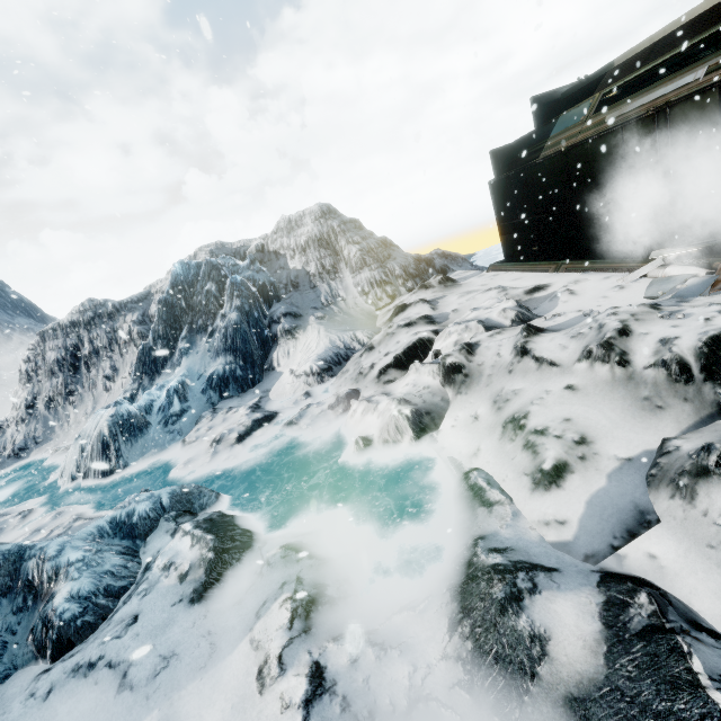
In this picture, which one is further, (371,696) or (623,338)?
(623,338)

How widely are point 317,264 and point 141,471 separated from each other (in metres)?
10.1

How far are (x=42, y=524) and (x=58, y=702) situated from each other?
18.5ft

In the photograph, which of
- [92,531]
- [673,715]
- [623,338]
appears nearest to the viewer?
[673,715]

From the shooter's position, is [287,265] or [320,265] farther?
[287,265]

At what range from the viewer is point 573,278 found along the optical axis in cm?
865

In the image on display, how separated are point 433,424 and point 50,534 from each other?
26.0 feet

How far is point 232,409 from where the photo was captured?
10.4 meters

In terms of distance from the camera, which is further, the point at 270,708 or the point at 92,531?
the point at 92,531

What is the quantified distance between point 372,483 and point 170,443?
688 cm

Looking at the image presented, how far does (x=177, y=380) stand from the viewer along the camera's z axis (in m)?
12.0

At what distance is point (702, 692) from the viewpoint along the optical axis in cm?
200

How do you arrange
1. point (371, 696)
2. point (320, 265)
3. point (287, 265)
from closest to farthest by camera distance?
point (371, 696), point (320, 265), point (287, 265)

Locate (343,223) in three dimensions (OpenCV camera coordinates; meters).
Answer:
(-0.79, -6.21, 16.36)

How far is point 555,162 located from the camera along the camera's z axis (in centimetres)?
935

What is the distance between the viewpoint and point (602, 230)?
8.80m

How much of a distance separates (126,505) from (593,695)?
6.59m

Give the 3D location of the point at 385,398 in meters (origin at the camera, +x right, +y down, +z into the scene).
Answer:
(0.50, 0.75, 7.16)

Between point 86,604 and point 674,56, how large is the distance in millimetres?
14444

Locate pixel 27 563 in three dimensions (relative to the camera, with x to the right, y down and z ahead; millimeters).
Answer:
(-4783, 2922, 5180)

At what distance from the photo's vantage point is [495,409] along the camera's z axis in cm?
554

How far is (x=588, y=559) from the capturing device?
3332mm

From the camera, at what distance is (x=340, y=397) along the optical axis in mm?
8477
